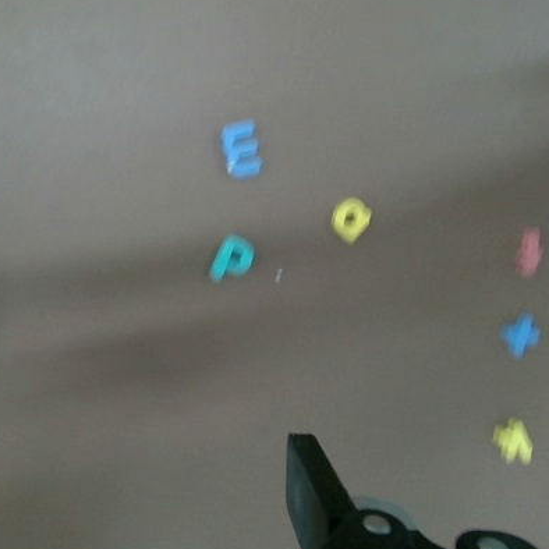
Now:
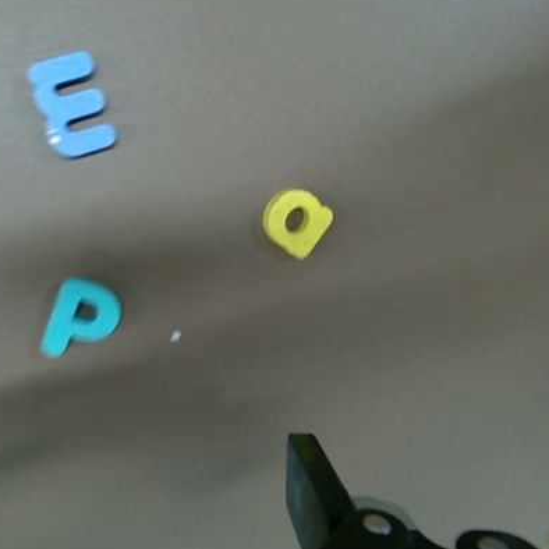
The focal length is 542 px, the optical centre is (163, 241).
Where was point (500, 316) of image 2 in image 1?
[466, 285]
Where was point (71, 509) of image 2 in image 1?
[213, 363]
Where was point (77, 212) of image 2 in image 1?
[236, 204]
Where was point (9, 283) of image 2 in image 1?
[197, 238]
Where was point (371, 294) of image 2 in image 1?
[390, 264]
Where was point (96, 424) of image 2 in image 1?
[232, 318]
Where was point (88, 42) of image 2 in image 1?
[253, 113]
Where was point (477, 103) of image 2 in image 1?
[461, 161]
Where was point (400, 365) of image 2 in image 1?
[403, 307]
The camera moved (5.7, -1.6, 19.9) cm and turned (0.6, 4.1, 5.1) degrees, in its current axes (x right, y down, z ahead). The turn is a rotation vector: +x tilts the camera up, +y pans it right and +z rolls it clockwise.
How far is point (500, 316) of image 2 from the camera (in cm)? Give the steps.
Match in image 1: (466, 285)
Lens distortion: small
Without the rotation = (466, 285) rotated by (-0.6, -4.1, -5.1) degrees = (420, 265)
Shift in x = 420 − 500 = -80 px
Pixels from centre = 420 − 163 = 257 px
Depth = (focal length × move right − pixels from centre × move ahead) / shift = (542 × 5.7 − 257 × 19.9) / (-80) = (3089.4 − 5114.3) / (-80) = -2024.9 / (-80) = 25.3 cm
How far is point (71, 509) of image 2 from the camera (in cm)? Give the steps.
Match in image 1: (213, 363)
Lens distortion: small
Without the rotation = (213, 363) rotated by (-0.6, -4.1, -5.1) degrees = (185, 365)
Shift in y = 365 − 509 = -144 px
Pixels from centre = 365 − 241 = 124 px
Depth = (focal length × move down − pixels from centre × move ahead) / shift = (542 × (-1.6) − 124 × 19.9) / (-144) = (-867.2 − 2467.6) / (-144) = -3334.8 / (-144) = 23.2 cm
